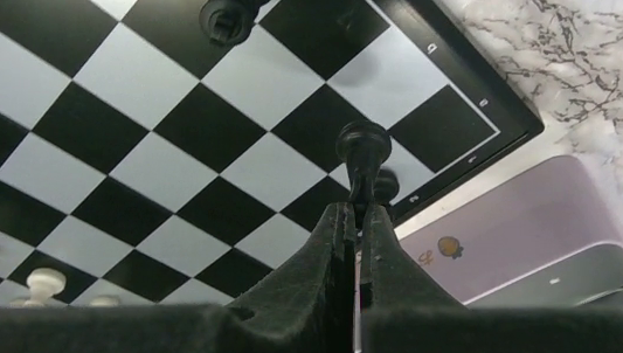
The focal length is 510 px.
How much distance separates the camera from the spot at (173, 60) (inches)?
7.1 inches
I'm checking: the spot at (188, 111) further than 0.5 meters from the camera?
No
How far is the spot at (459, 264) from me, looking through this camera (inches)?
8.9 inches
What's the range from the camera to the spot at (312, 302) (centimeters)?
7.7 centimeters
